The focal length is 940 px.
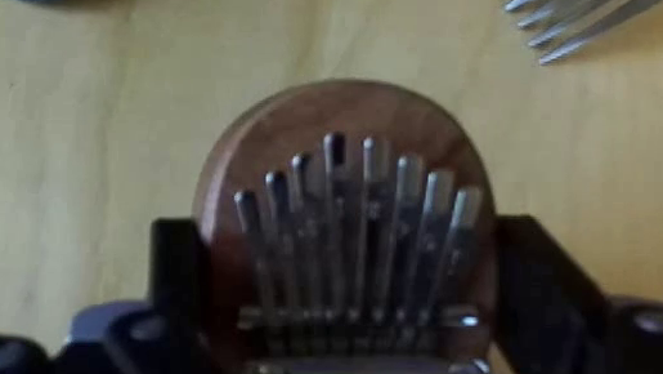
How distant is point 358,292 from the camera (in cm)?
16.0

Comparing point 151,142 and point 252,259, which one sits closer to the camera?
point 252,259

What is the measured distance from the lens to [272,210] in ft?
0.516

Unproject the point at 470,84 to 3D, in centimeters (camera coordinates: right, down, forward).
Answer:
(3.8, -2.9, 27.2)

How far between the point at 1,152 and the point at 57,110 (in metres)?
0.017

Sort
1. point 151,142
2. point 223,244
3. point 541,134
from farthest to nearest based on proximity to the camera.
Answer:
point 541,134 > point 151,142 > point 223,244

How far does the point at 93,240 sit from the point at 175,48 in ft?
0.173

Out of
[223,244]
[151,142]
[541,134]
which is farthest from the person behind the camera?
[541,134]

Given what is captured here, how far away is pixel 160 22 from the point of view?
234 millimetres

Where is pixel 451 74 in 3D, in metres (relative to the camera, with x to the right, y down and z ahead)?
(0.032, -0.031, 0.270)

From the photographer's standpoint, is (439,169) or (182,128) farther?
(182,128)

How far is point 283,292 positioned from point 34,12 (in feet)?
0.353

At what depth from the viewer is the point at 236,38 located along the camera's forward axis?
0.243 meters

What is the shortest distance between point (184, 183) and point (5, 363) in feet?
0.425

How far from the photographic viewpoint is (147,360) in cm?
11.5

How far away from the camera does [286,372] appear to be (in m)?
0.156

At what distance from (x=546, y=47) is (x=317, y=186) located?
14.2 centimetres

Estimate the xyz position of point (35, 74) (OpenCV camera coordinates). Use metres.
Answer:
(-0.072, -0.027, 0.221)

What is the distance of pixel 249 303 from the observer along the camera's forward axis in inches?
6.19

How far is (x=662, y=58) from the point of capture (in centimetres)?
29.8

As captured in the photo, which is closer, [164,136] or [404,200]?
[404,200]

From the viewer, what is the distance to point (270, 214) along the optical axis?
0.516 ft

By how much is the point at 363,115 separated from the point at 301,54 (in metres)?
0.094
